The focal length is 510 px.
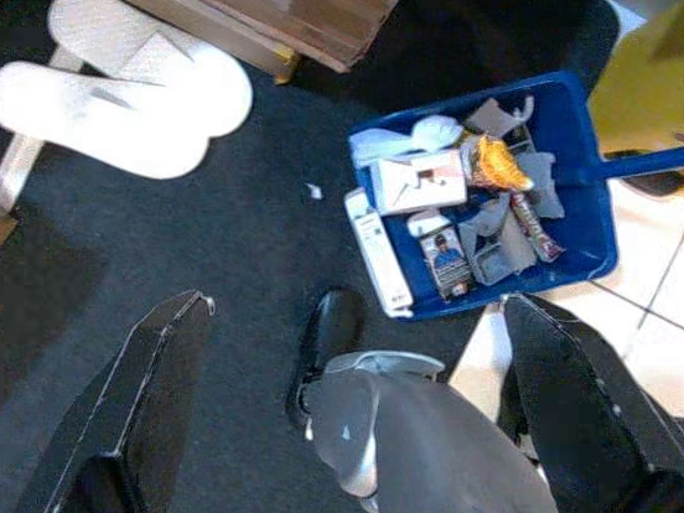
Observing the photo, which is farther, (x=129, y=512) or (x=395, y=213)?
(x=395, y=213)

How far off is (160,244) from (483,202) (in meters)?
0.436

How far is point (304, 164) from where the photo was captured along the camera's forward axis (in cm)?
67.2

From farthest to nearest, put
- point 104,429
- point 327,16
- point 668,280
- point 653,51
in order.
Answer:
point 668,280 → point 653,51 → point 327,16 → point 104,429

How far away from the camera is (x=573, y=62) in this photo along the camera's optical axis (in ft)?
2.344

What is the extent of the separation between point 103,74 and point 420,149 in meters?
0.419

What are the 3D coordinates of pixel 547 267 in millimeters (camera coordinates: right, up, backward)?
(272, -14, -675)

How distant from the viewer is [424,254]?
0.678 meters

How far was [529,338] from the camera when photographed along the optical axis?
10.1 cm

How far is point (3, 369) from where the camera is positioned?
64.2 cm

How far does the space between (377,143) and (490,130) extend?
5.56 inches

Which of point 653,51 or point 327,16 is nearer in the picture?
point 327,16

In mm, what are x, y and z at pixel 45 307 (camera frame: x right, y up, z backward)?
(-388, -68, -643)

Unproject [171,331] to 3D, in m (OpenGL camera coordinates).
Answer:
(-0.029, -0.013, -0.086)

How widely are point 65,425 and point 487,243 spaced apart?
2.162 feet

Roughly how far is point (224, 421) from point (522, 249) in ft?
1.521

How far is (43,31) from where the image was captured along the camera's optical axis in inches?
24.15

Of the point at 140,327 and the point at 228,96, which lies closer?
the point at 140,327

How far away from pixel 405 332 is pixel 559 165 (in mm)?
297

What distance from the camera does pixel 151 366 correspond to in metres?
0.078

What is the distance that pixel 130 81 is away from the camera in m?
0.628

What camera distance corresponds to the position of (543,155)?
641 mm

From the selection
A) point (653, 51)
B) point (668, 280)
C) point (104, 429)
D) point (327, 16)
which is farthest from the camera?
point (668, 280)
